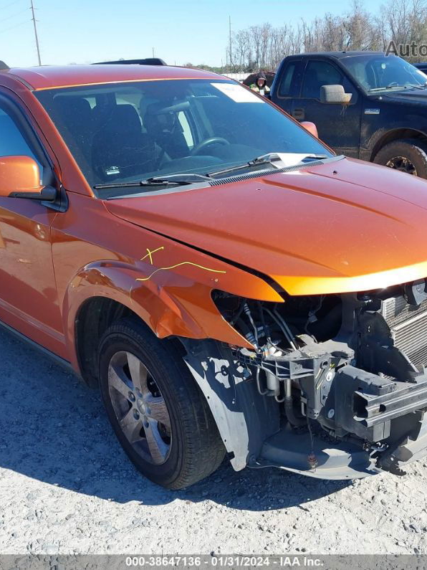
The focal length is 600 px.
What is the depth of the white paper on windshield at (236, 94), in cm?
408.2
